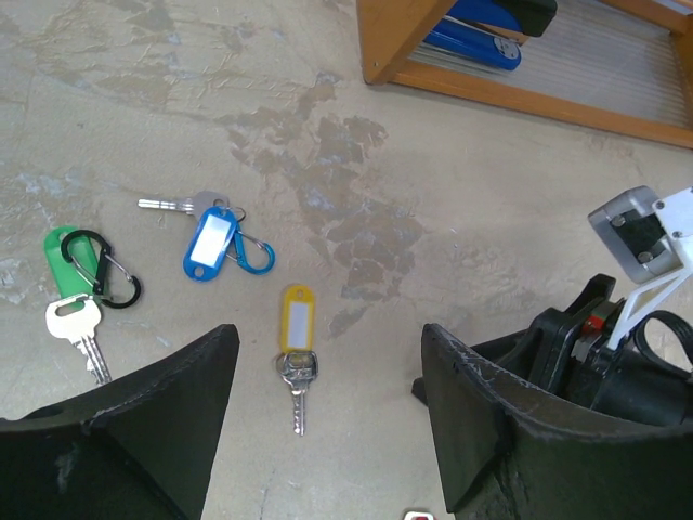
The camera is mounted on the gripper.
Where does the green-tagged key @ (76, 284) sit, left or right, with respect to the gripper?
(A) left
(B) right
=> (A) left
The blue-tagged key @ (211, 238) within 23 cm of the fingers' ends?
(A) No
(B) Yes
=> (B) Yes
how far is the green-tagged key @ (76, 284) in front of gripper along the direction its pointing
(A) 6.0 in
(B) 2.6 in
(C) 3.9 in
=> (B) 2.6 in
